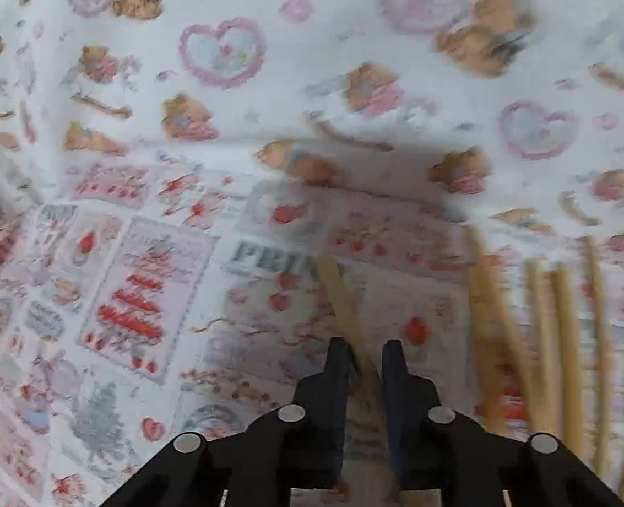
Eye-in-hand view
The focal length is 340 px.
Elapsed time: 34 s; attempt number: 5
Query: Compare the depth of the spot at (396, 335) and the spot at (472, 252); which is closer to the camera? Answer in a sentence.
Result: Between the spot at (396, 335) and the spot at (472, 252), the lens is nearest to the spot at (396, 335).
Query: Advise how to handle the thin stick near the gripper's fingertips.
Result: Grip it gently around its middle and lift it slowly so that it doesn't snap or slip.
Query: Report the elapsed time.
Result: The elapsed time is 34 s.
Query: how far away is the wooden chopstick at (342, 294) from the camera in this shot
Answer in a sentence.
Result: From the viewpoint of this photo, the wooden chopstick at (342, 294) is 14.5 cm away.
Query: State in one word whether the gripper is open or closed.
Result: Open
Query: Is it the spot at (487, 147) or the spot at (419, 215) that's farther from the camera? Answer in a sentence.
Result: Of the spot at (487, 147) and the spot at (419, 215), the more remote from the camera is the spot at (419, 215).
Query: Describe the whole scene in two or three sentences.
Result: A black two-fingered gripper reaches in from the bottom of the view, with a thin wooden stick by its fingertips. Several more light wooden sticks are grouped on the right. The surface and backdrop are covered in pale fabric or paper printed with hearts, teddy bears and red Christmas-style pictures.
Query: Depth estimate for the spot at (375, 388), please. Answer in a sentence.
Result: The distance from the camera to the spot at (375, 388) is 12.2 cm.
